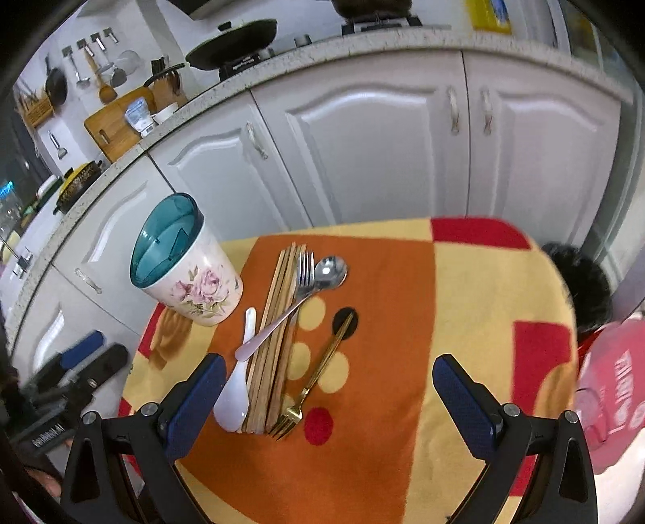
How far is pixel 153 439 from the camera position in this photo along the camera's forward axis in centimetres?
4.9

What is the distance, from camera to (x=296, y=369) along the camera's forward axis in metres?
0.232

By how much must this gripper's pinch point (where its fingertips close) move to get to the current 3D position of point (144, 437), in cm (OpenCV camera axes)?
(-5.5, 0.9, -8.0)

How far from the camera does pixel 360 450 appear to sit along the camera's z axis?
6.66 inches

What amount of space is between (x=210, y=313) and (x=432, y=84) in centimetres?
54.9

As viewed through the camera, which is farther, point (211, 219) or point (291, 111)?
point (211, 219)

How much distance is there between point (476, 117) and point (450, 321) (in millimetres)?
444

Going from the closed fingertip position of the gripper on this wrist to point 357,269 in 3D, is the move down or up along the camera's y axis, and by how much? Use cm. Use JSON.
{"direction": "up", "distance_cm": 5.5}

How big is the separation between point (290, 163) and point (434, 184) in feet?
1.187

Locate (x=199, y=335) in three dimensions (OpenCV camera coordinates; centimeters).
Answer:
(-16.8, 6.7, 29.8)

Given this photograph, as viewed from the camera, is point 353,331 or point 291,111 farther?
point 291,111

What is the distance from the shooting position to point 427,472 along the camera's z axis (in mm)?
140

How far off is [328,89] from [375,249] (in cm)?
37.5

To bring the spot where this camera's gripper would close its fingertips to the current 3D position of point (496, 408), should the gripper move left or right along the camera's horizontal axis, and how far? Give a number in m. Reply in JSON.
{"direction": "right", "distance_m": 0.057}

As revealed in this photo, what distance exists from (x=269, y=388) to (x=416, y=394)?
13.6cm

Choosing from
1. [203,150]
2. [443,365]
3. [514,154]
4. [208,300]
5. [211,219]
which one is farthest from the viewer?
[211,219]

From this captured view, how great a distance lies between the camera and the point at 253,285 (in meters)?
0.321

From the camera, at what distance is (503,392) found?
15.5cm

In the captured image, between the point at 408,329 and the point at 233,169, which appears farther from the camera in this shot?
the point at 233,169

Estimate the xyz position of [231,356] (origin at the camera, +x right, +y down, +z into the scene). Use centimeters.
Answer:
(-10.7, 8.1, 26.4)

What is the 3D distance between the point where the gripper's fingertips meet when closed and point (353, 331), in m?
0.112

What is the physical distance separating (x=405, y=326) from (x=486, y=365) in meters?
0.087

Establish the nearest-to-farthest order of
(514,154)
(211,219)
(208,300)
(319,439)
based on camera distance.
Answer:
(319,439)
(208,300)
(514,154)
(211,219)

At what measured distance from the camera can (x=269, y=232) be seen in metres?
0.815

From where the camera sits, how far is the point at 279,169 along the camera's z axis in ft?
1.940

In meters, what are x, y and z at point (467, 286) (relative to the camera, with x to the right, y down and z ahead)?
(0.146, 0.001, 0.224)

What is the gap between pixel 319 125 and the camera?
47.0 centimetres
